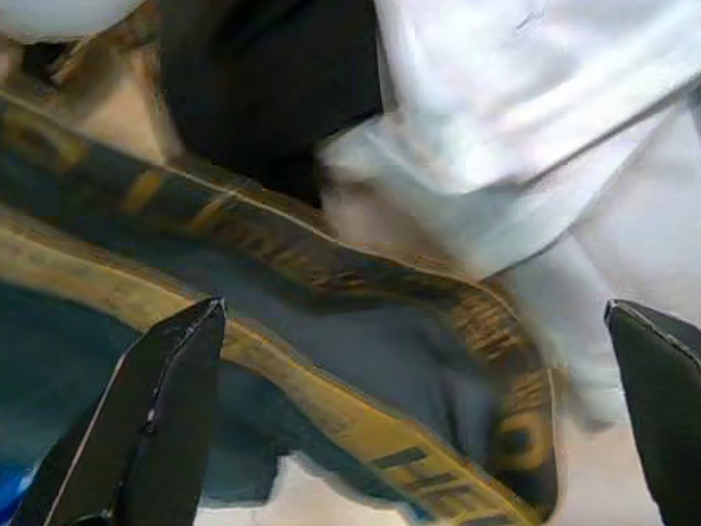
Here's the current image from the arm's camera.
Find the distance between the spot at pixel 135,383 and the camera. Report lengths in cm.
8.6 cm from the camera.

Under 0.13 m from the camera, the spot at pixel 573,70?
no

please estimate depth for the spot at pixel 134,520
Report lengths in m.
Maybe 0.075 m.

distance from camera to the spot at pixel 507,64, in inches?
Roughly 8.1 in from the viewpoint.

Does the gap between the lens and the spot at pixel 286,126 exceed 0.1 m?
yes

